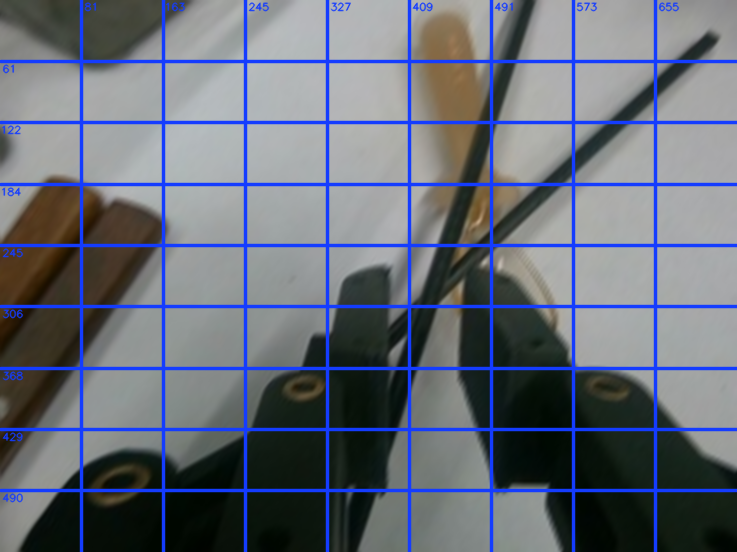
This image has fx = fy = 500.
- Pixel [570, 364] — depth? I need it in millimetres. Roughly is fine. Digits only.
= 74
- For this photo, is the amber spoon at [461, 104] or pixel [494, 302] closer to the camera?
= pixel [494, 302]
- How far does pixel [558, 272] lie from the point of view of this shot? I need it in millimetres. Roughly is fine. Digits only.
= 154
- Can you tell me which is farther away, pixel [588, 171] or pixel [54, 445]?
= pixel [588, 171]
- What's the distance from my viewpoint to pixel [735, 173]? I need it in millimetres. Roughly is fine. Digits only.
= 177
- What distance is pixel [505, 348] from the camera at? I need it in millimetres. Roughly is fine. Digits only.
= 76
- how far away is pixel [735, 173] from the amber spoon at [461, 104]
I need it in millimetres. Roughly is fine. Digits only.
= 105
